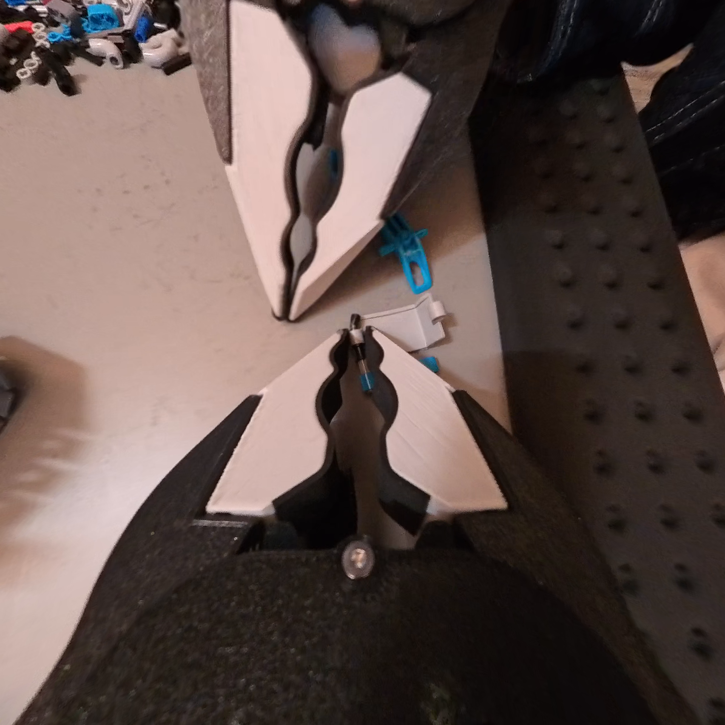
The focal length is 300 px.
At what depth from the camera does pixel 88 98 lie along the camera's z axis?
0.592 ft

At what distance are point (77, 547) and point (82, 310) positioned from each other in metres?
0.107

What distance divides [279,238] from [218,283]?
0.185ft

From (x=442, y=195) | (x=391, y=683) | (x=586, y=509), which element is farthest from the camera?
(x=442, y=195)

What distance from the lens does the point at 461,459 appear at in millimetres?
74

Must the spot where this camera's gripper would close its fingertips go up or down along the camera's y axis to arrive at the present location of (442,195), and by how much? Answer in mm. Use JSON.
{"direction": "up", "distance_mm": 86}

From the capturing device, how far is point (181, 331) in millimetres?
151

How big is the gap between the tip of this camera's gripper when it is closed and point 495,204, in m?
0.107

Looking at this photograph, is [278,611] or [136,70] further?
[136,70]

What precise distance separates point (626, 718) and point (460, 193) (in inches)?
8.14

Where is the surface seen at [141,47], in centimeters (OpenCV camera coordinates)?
(-13.4, -19.1, 18.4)

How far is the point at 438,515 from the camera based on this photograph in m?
0.064

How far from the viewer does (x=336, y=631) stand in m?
0.043

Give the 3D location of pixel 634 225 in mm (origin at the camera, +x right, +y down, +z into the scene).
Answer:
(144, -72, 161)

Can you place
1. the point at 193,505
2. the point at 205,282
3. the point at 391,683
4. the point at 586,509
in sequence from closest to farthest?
the point at 391,683 → the point at 193,505 → the point at 586,509 → the point at 205,282

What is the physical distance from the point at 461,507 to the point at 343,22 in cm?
15.2

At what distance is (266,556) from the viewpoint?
0.052 m

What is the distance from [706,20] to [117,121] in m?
0.337

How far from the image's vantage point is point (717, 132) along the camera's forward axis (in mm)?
173

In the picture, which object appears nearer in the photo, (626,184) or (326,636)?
(326,636)

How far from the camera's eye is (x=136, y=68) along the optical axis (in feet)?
0.619

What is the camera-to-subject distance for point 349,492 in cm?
13.8

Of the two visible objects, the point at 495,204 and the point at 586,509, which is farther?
the point at 495,204

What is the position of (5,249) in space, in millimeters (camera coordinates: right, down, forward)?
(-181, -57, 154)

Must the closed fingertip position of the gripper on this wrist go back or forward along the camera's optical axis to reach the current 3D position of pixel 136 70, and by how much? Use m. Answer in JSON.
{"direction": "forward", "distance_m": 0.036}

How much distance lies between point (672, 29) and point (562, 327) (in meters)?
0.188

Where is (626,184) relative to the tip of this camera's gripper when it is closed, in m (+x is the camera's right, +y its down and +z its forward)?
(0.145, -0.083, 0.015)
